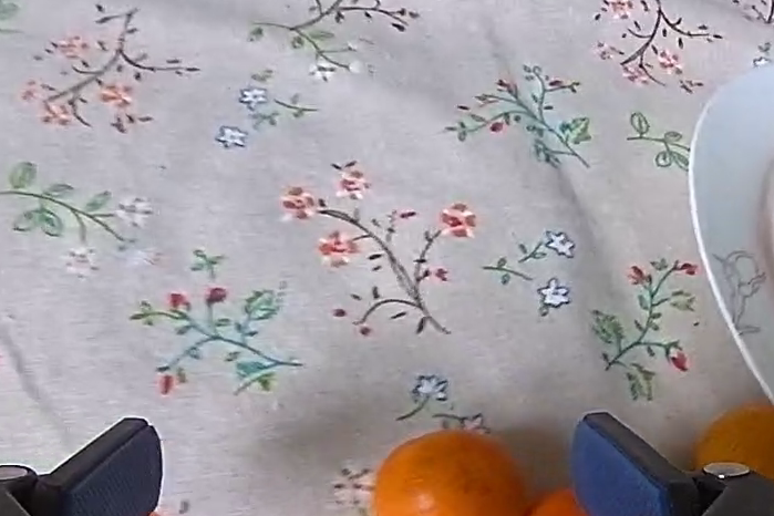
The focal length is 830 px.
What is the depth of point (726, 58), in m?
0.31
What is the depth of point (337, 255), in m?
0.23
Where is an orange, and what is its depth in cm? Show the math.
Pixel: (449, 492)
Opposite edges: (370, 490), (532, 498)
Size in pixels = √((532 − 370)² + (498 − 490)²) = 162 px
True size ≈ 3.5 cm
Distance = focal length × true size ÷ size in pixels = 830 × 3.5 ÷ 162 = 17.9 cm
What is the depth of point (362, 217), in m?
0.23
